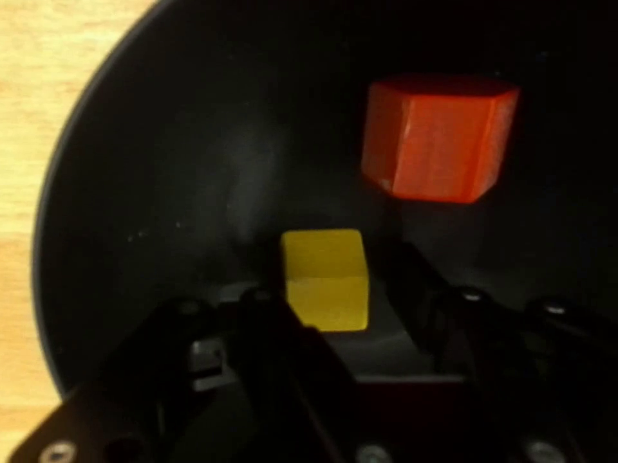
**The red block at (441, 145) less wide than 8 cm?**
yes

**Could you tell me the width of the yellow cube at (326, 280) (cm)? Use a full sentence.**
The yellow cube at (326, 280) is approximately 2.5 cm in width.

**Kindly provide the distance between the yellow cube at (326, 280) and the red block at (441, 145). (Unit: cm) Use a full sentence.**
Taking depth into account, the yellow cube at (326, 280) and the red block at (441, 145) are 4.9 cm apart.

